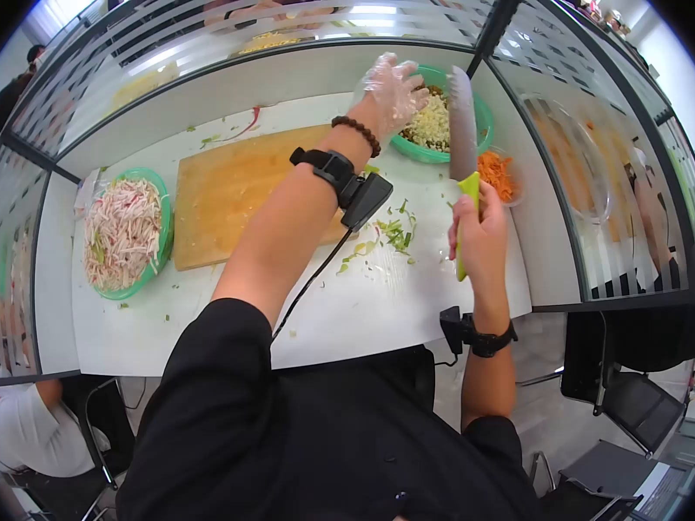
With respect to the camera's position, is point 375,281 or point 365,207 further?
point 375,281

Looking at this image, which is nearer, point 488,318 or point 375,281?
point 488,318

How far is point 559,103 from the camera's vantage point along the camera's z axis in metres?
0.255

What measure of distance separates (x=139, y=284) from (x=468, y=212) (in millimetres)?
475

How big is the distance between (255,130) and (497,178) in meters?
0.451

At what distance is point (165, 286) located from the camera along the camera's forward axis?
0.393m

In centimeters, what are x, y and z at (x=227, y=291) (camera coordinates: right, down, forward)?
(-10.8, 2.7, 22.4)

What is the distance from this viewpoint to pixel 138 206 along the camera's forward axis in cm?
30.7

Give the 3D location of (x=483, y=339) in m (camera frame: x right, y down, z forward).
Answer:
(0.171, 0.097, 0.294)

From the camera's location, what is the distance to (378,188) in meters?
0.291

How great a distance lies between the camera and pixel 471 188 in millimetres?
289

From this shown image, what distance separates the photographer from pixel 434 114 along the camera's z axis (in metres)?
0.411

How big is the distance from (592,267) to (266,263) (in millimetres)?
433

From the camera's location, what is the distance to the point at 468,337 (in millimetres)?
319

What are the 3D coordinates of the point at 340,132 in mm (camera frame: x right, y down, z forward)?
(-8, -147, 281)

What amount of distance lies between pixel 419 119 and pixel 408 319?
0.341 meters

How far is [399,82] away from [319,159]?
18.5cm

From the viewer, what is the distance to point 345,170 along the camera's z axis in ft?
0.907

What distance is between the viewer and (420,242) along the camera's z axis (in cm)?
42.2

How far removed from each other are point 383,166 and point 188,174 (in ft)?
1.169
